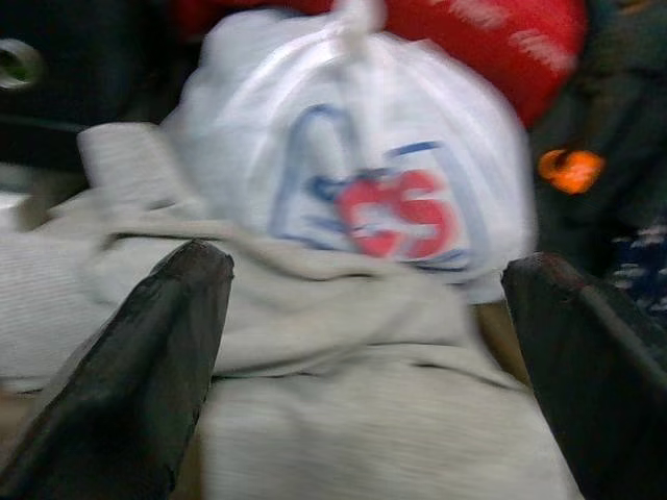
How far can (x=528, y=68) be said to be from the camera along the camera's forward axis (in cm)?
36.8

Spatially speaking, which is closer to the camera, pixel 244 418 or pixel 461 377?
pixel 244 418

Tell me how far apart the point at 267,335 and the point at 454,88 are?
27.0 centimetres

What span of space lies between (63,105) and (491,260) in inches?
12.41

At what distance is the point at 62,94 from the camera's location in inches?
9.62

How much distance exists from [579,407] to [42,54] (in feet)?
0.954

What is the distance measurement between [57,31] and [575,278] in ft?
0.899

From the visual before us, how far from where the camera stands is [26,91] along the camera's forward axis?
240 millimetres

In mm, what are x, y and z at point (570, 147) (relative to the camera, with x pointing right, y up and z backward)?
(412, 168, -721)

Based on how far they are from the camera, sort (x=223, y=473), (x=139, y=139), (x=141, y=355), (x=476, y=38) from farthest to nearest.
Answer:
(x=476, y=38) → (x=139, y=139) → (x=223, y=473) → (x=141, y=355)

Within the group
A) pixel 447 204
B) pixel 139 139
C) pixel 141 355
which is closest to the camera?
pixel 141 355

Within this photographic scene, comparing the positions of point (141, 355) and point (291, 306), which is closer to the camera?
point (141, 355)

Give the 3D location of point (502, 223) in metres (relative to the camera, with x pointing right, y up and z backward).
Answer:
(0.138, 0.017, -0.339)

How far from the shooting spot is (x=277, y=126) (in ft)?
0.933

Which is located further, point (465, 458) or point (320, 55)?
point (320, 55)

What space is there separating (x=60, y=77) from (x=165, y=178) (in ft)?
0.256

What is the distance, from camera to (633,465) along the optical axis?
0.062 metres

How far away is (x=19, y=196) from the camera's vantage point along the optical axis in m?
0.292

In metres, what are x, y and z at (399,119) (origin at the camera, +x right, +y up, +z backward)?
(0.048, 0.089, -0.299)

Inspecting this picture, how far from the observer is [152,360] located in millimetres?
62

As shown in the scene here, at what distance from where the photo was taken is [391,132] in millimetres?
290

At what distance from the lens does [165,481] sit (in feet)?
0.231

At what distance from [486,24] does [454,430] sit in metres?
0.314
